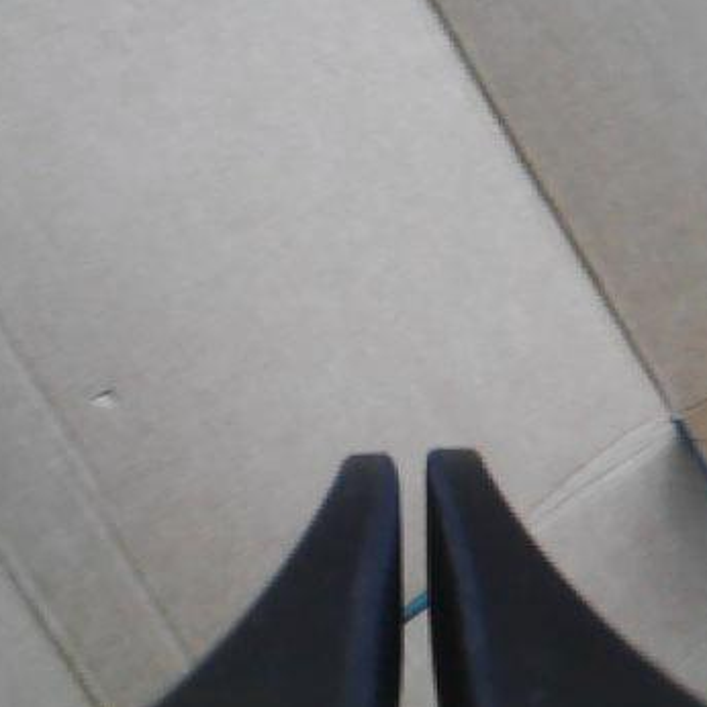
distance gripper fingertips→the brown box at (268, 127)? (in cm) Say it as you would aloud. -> eighteen centimetres
